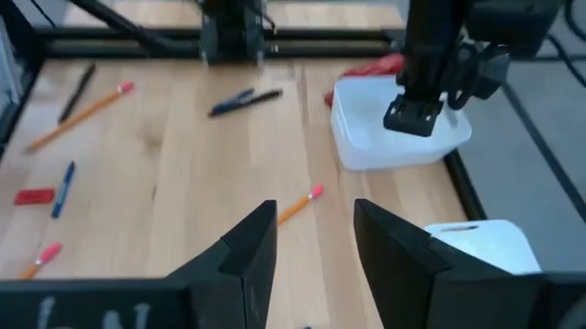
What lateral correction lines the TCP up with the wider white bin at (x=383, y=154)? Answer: 12.4cm right.
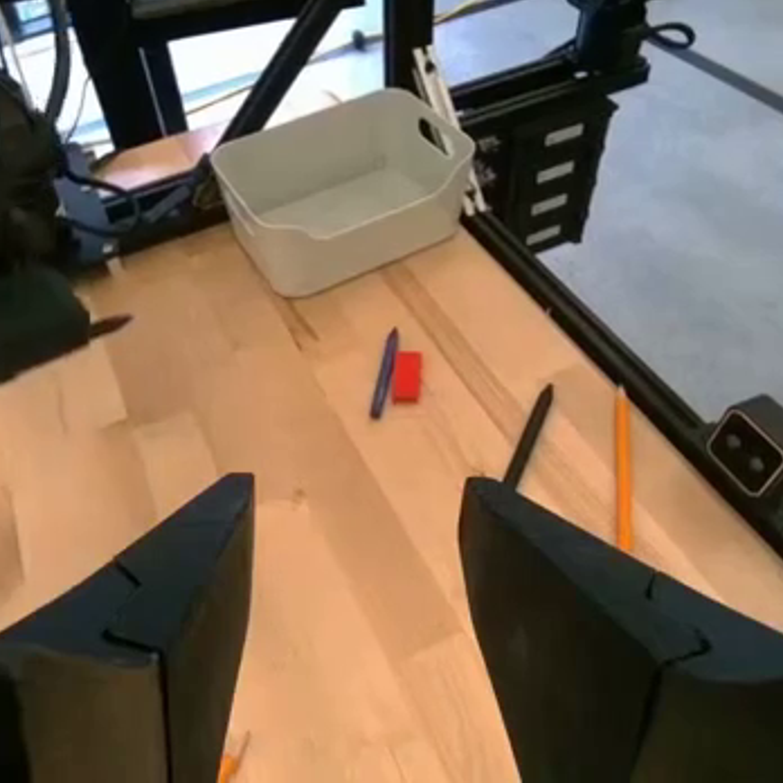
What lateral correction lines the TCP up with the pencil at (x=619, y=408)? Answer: 21.4cm right.
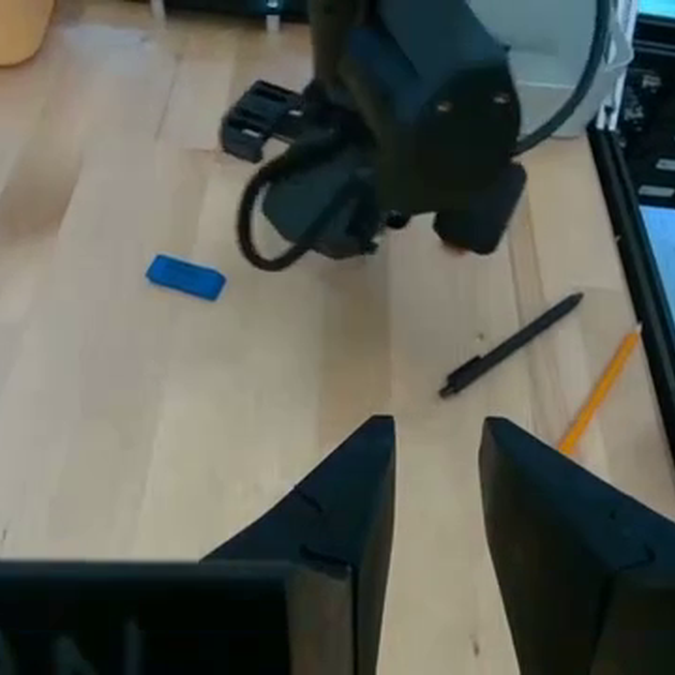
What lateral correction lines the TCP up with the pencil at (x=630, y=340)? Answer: 16.9cm right.
